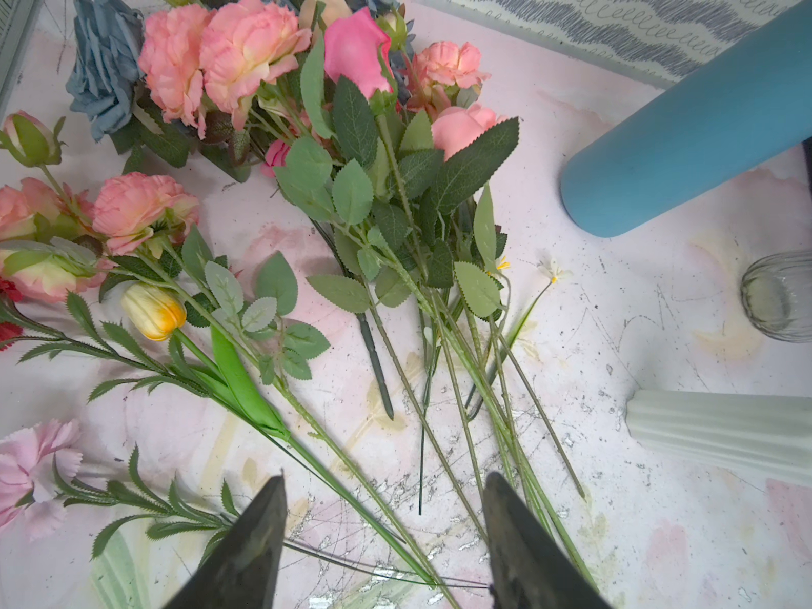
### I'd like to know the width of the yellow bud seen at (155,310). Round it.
The yellow bud seen at (155,310) is roughly 4 cm across.

